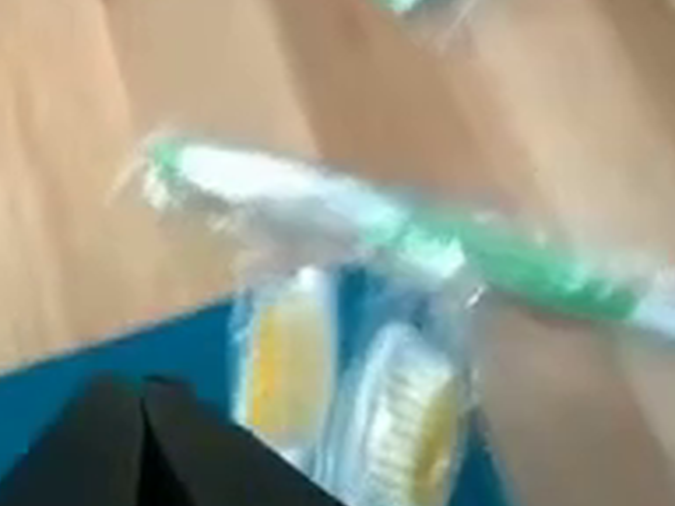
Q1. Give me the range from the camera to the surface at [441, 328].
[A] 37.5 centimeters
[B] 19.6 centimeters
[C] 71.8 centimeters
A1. [B] 19.6 centimeters

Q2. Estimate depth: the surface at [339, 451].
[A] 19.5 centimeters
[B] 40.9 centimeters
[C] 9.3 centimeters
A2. [A] 19.5 centimeters

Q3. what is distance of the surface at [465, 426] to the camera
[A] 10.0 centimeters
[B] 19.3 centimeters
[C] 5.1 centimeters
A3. [B] 19.3 centimeters

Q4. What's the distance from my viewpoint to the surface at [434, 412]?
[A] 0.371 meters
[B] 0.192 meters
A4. [B] 0.192 meters

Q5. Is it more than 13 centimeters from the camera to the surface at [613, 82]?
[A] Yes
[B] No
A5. [A] Yes

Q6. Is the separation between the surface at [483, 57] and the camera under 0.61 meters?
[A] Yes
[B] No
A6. [A] Yes

